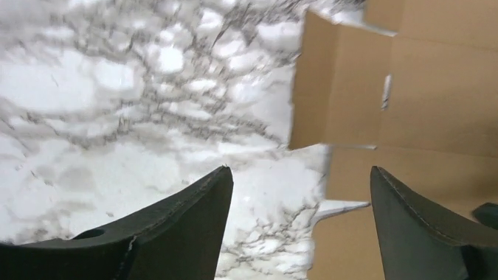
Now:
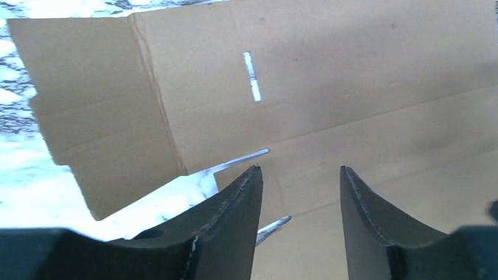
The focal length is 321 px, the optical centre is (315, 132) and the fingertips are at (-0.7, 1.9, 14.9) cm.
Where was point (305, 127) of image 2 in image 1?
[402, 141]
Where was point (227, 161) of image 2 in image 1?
[349, 145]
